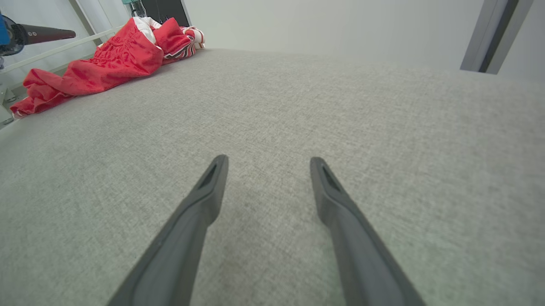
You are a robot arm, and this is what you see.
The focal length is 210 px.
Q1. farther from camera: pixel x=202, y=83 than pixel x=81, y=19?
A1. no

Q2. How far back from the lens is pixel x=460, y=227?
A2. The camera is separated from pixel x=460, y=227 by 8.1 centimetres.

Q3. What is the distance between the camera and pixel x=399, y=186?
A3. The depth of pixel x=399, y=186 is 10.0 centimetres.

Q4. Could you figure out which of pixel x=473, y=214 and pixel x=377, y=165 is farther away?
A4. Of pixel x=473, y=214 and pixel x=377, y=165, the one farther from the camera is pixel x=377, y=165.

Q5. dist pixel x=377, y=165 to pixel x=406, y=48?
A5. The straight-line distance between pixel x=377, y=165 and pixel x=406, y=48 is 48.0 centimetres.

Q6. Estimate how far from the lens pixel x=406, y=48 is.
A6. Pixel x=406, y=48 lies at roughly 45.1 centimetres from the camera.

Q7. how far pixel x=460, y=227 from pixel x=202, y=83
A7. Pixel x=202, y=83 lies at a distance from pixel x=460, y=227 of about 25.8 centimetres.

